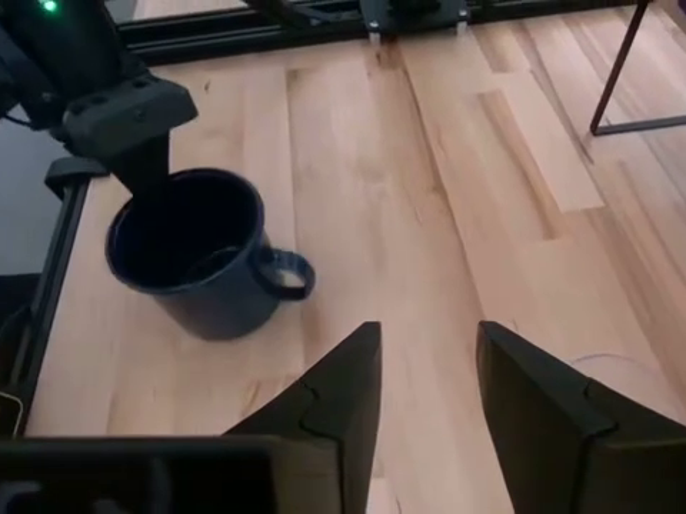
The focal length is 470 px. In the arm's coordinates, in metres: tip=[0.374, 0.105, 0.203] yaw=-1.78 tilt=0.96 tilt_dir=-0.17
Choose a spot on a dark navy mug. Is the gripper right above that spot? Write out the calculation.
Dark navy mug: pixel (203, 249)
Going straight down, the gripper lands at: (430, 488)
Gap right in the picture ~ -0.175 m
Gap up in the picture ~ 0.168 m
Picture right, in the arm's axes = (cos(yaw), sin(yaw)) = (cos(-1.78), sin(-1.78)) = (-0.208, -0.978)
Picture up, in the arm's axes = (-sin(yaw), cos(yaw)) = (0.978, -0.208)
Move = gap right * picture right + gap up * picture up = -0.175 * (-0.208, -0.978) + 0.168 * (0.978, -0.208) = (0.201, 0.136) m
Target = tip + move = (0.374, 0.105) + (0.201, 0.136) = (0.575, 0.241) m
Length of the move = sqrt(0.201**2 + 0.136**2) = 0.243 m
Lined up (within 0.02 m)? 0.243 >= 0.02, so no
